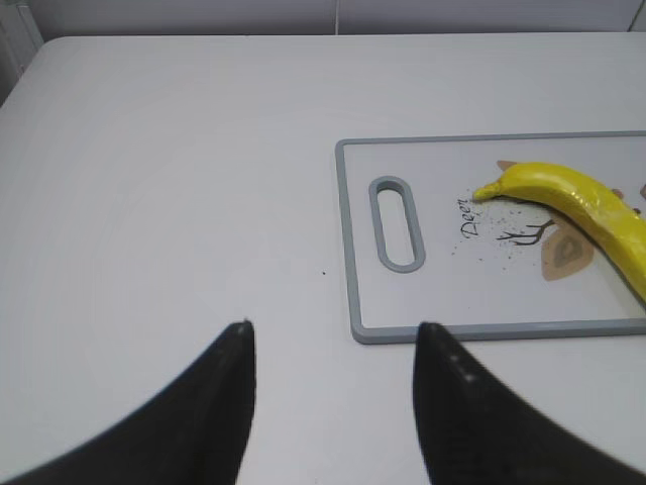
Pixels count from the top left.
I'd like the distance from the camera to point (410, 186). Use centimeters.
47.3 centimetres

I'd like the distance from the camera to point (155, 313). Use centimeters.
38.9 centimetres

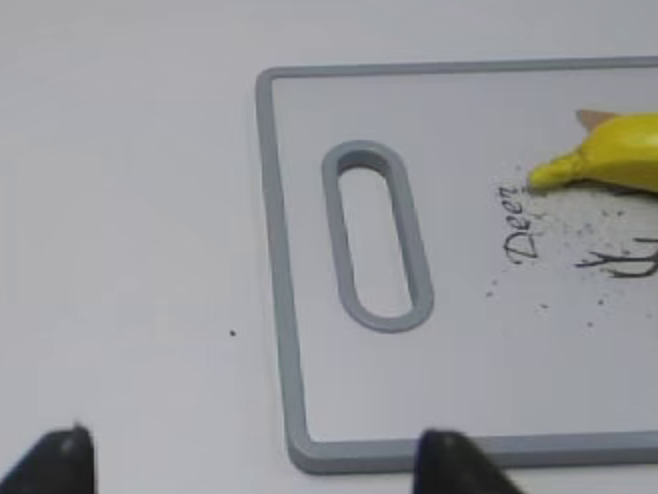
I'd like the distance from the camera to point (265, 153). Use centimeters.
47.9 centimetres

I'd like the distance from the camera to point (33, 113). Use centimeters.
49.1 centimetres

